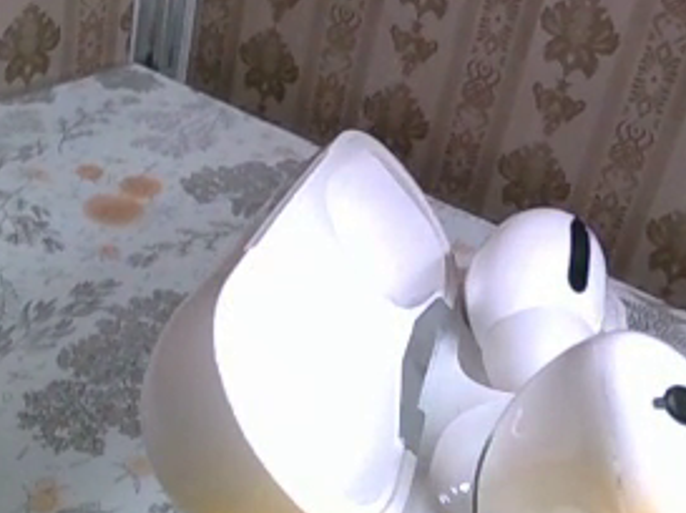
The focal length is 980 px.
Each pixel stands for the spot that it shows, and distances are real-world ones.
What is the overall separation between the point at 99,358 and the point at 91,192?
185 mm

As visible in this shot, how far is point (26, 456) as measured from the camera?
50.3 centimetres

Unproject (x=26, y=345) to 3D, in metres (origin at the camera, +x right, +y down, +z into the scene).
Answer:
(-0.172, 0.048, 0.572)

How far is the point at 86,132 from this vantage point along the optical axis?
801mm

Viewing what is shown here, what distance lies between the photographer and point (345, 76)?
0.902 metres

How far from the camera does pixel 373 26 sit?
0.866 m

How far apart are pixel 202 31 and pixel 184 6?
3.0 cm

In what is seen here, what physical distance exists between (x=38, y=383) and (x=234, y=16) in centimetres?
49.7

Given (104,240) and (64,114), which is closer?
(104,240)

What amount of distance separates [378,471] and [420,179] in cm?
82.2

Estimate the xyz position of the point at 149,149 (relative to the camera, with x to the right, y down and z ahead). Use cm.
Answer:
(-15.0, -8.5, 79.5)

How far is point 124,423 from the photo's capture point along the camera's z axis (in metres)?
0.532

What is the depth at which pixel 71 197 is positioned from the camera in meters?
0.713

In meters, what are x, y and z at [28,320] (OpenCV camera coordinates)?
(-0.177, 0.035, 0.591)

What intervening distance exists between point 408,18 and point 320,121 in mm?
144

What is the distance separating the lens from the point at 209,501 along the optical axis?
8.0 cm

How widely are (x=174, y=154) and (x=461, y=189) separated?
0.253 metres

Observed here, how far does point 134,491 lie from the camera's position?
0.494m

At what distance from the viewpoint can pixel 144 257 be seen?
666 mm
